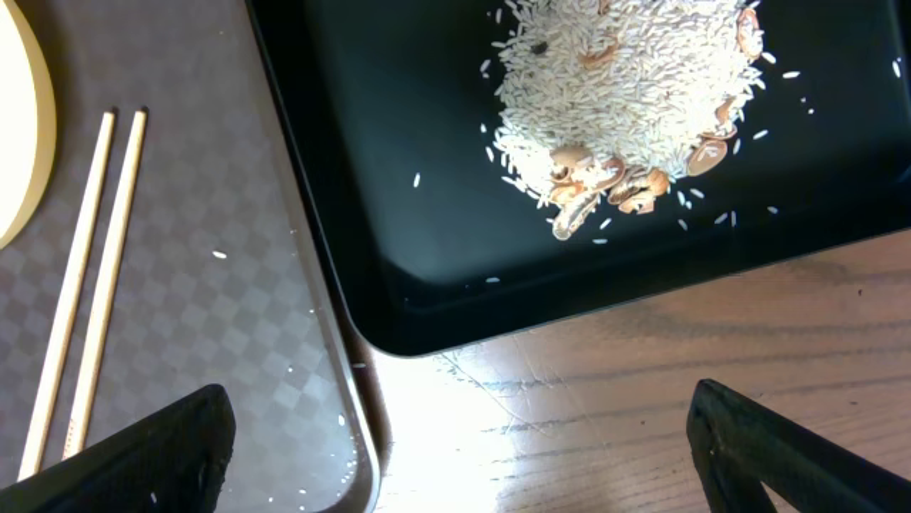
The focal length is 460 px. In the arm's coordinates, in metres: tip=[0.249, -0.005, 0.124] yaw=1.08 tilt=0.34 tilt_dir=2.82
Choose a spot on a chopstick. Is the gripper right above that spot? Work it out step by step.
Chopstick: at (61, 328)
Spot straight below the gripper: (469, 301)
Error right in the picture: about -0.219 m
Error up in the picture: about -0.018 m
Picture right, in the arm's axes = (cos(yaw), sin(yaw)) = (cos(1.08), sin(1.08)) = (0.471, 0.882)
Picture up, in the arm's axes = (-sin(yaw), cos(yaw)) = (-0.882, 0.471)
Move = error right * picture right + error up * picture up = -0.219 * (0.471, 0.882) + (-0.018) * (-0.882, 0.471) = (-0.087, -0.202) m
New position = tip + move = (0.249, -0.005) + (-0.087, -0.202) = (0.162, -0.207) m
Length of the move = sqrt((-0.087)^2 + (-0.202)^2) = 0.220 m
Lined up (within 0.02 m)? 0.220 >= 0.02, so no
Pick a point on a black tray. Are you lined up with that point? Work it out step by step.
Black tray: at (387, 101)
Spot straight below the gripper: (469, 301)
Error right in the picture: about -0.039 m
Error up in the picture: about 0.096 m
Picture right, in the arm's axes = (cos(yaw), sin(yaw)) = (cos(1.08), sin(1.08)) = (0.471, 0.882)
Picture up, in the arm's axes = (-sin(yaw), cos(yaw)) = (-0.882, 0.471)
Move = error right * picture right + error up * picture up = -0.039 * (0.471, 0.882) + 0.096 * (-0.882, 0.471) = (-0.103, 0.011) m
New position = tip + move = (0.249, -0.005) + (-0.103, 0.011) = (0.146, 0.006) m
Length of the move = sqrt((-0.103)^2 + 0.011^2) = 0.104 m
Lined up (within 0.02 m)? 0.104 >= 0.02, so no
